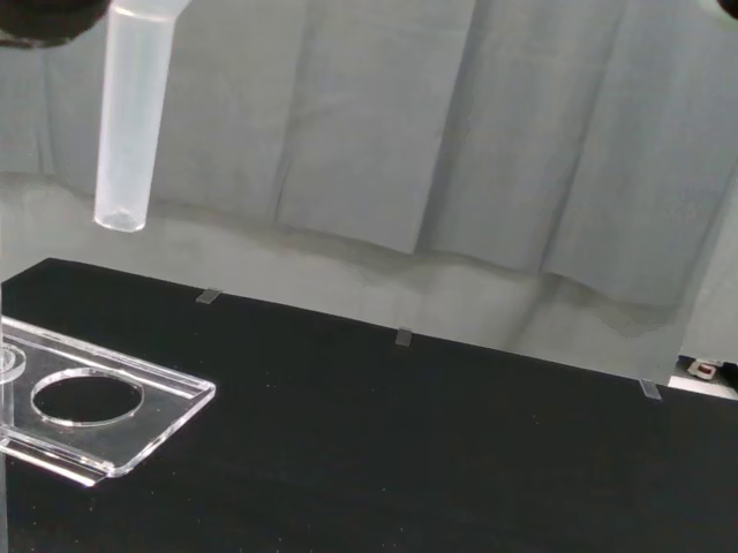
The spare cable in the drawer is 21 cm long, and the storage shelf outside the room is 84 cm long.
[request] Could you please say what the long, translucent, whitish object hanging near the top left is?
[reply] It looks like a translucent plastic tube.
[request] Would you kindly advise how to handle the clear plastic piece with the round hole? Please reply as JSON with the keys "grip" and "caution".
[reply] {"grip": "Hold it gently by its outer edges", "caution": "Avoid scratching it or pressing hard around the hole"}
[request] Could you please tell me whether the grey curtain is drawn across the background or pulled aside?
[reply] Drawn across
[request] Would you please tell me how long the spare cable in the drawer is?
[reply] The spare cable in the drawer is 21 cm long.
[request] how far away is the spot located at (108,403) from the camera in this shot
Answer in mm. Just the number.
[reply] 624
